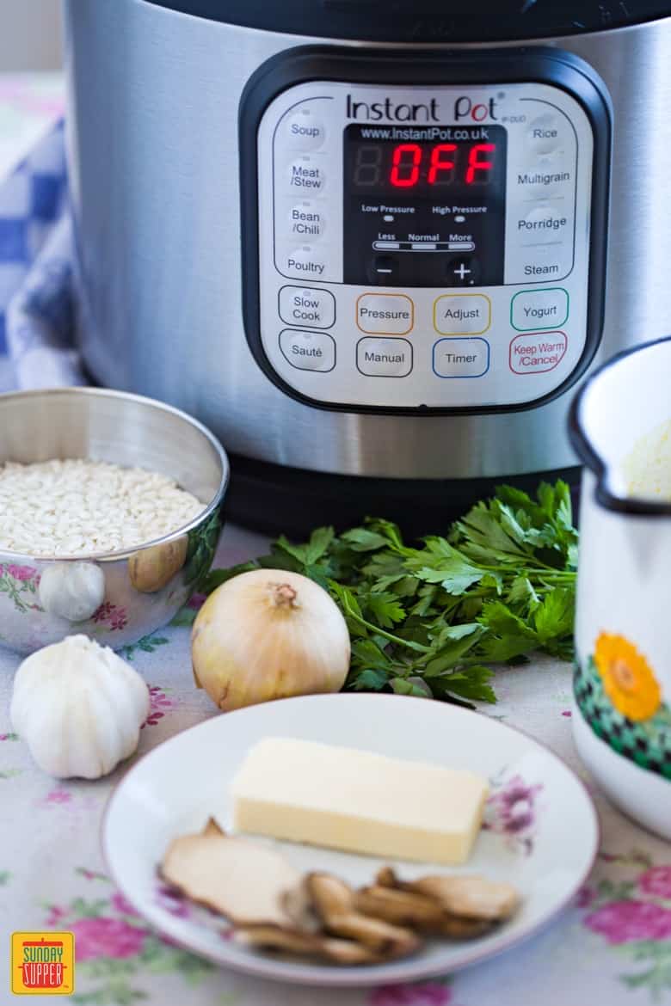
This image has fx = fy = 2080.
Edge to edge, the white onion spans 6.5 cm.
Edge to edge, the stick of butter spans 3.8 cm.
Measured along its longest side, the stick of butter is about 9.4 cm.
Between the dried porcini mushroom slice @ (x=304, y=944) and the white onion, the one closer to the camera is the dried porcini mushroom slice.
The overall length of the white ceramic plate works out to 18.9 cm.
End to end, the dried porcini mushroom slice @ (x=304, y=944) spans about 5.1 cm.
